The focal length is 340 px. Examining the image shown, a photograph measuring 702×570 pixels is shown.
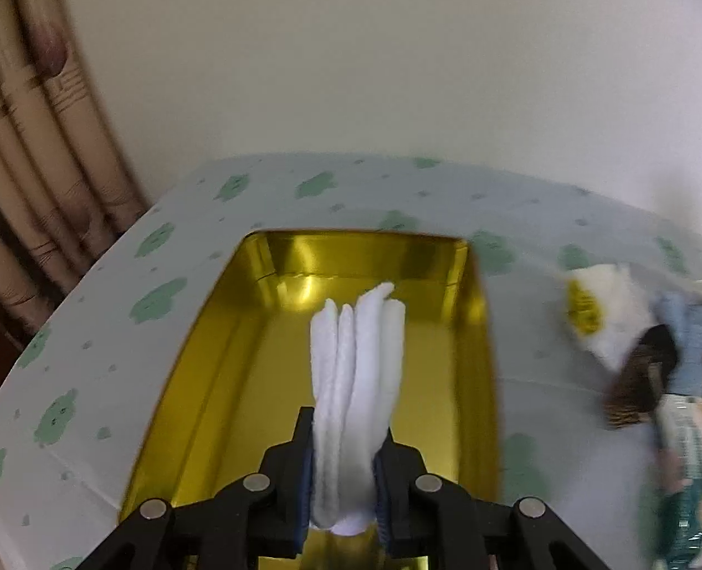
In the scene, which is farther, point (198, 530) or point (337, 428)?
point (337, 428)

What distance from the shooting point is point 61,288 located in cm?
52.3

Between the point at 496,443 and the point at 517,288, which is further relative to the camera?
the point at 517,288

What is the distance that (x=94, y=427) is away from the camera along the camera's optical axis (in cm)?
19.7

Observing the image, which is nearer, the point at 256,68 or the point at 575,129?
the point at 575,129

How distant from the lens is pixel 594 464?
0.158 m

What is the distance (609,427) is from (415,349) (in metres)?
0.160

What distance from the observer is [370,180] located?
0.402 meters

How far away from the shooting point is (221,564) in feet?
0.138

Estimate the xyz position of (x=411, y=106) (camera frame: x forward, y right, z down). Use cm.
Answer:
(38.3, 7.6, -22.7)

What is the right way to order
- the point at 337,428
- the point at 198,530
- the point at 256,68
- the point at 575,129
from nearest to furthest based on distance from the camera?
the point at 198,530 < the point at 337,428 < the point at 575,129 < the point at 256,68

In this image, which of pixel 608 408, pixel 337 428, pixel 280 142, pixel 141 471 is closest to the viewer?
pixel 337 428

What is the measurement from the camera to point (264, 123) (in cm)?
46.4

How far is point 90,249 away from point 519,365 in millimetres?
795

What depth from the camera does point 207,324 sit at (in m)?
0.210

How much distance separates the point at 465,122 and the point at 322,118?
0.192 m

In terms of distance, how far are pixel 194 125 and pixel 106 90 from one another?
25.0 centimetres

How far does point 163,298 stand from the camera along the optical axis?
0.297 meters

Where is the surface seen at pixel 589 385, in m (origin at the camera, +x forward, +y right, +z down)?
(0.198, 0.178, 0.068)

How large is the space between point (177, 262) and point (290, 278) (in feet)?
0.470

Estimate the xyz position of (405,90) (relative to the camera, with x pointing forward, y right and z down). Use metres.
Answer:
(0.370, 0.068, -0.243)

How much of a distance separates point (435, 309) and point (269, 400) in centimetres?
14.2

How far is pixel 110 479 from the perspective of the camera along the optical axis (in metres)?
0.167
